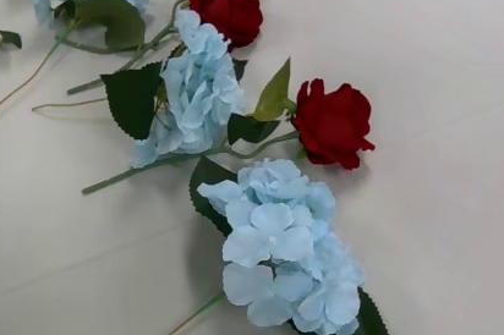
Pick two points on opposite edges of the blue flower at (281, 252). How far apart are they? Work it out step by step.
Actual size ≈ 14.3 cm
Edges: (250, 166), (311, 333)
Apparent size = √((311 − 250)² + (333 − 166)²) = 178 px
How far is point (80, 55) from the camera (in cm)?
65.6
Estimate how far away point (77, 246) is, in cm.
50.2
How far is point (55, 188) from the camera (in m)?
0.548
